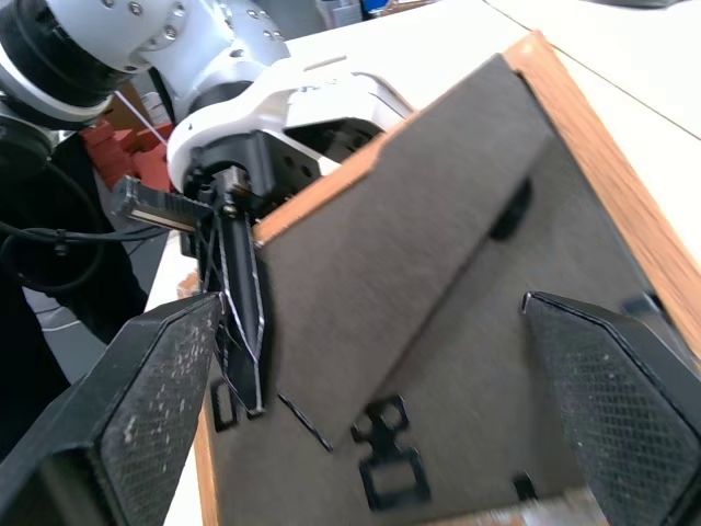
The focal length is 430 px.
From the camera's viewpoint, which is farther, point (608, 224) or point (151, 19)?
point (151, 19)

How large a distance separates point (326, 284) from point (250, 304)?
26mm

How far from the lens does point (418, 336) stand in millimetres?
111

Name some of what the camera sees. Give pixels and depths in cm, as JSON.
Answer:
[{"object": "backing", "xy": [438, 284], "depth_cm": 11.0}]

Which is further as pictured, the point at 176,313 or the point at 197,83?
the point at 197,83

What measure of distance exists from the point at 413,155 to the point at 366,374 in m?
0.061

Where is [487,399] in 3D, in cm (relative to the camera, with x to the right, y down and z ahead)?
(3.4, 3.2, 10.2)

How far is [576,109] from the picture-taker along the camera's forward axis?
4.04 inches

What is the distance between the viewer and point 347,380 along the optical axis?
0.117 metres

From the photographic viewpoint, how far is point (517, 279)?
0.104m

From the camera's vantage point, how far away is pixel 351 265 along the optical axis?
124 mm

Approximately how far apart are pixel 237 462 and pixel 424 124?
113mm

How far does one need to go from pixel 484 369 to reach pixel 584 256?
0.035 meters

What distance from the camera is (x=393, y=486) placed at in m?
0.108

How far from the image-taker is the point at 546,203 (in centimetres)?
10.3

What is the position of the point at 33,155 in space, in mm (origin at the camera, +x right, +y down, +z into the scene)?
(-185, -64, 254)

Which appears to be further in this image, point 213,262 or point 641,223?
point 213,262

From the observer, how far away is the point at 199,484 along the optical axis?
0.444 ft
